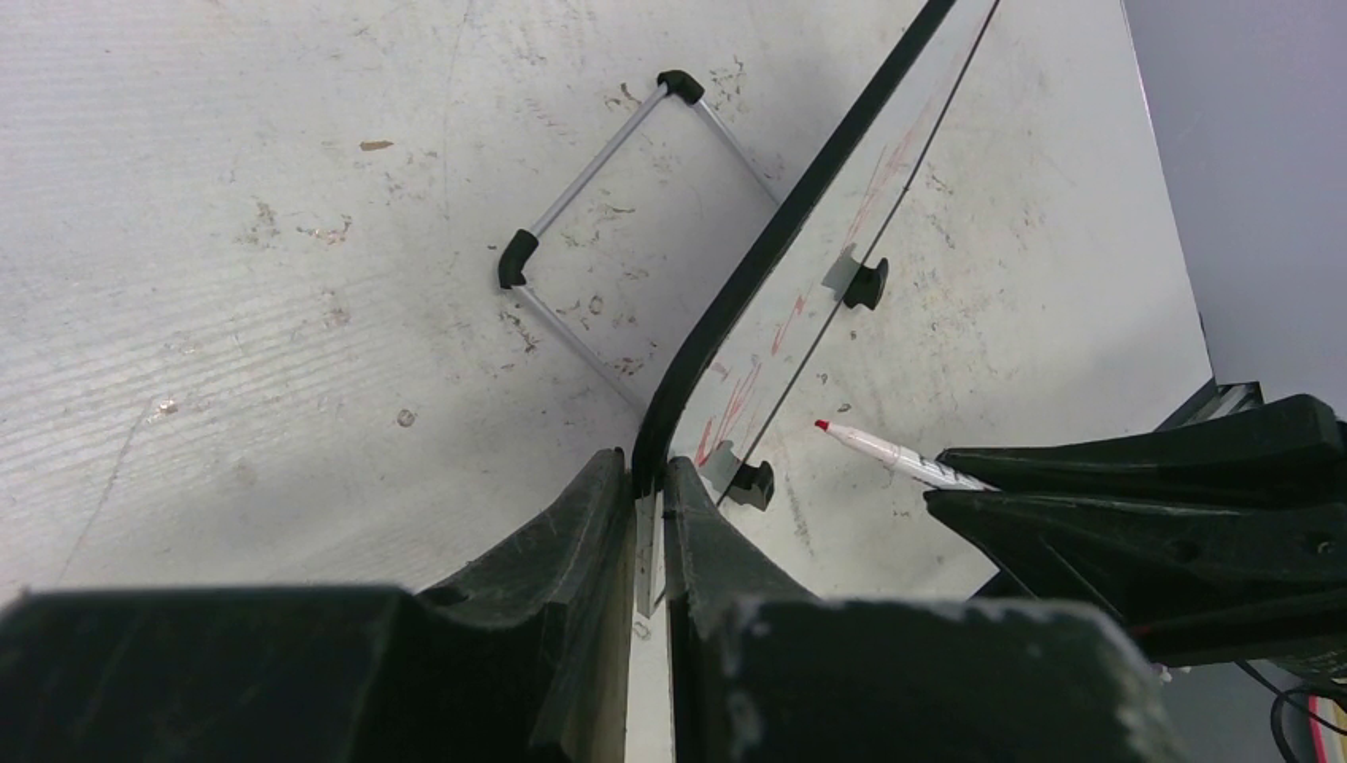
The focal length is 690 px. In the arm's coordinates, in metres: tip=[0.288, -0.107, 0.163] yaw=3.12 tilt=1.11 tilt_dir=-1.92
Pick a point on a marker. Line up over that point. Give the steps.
Marker: at (895, 457)
Spot straight below the gripper: (451, 469)
Error right in the picture ≈ 0.140 m
Error up in the picture ≈ 0.007 m
Picture right, in the arm's axes = (cos(yaw), sin(yaw)) = (cos(3.12), sin(3.12)) = (-1.000, 0.022)
Picture up, in the arm's axes = (-sin(yaw), cos(yaw)) = (-0.022, -1.000)
Move = error right * picture right + error up * picture up = 0.140 * (-1.000, 0.022) + 0.007 * (-0.022, -1.000) = (-0.140, -0.004) m
New position = tip + move = (0.288, -0.107) + (-0.140, -0.004) = (0.148, -0.111) m
Length of the move = sqrt((-0.140)^2 + (-0.004)^2) = 0.140 m
Lined up to begin with (within 0.02 m)? 0.140 >= 0.02, so no
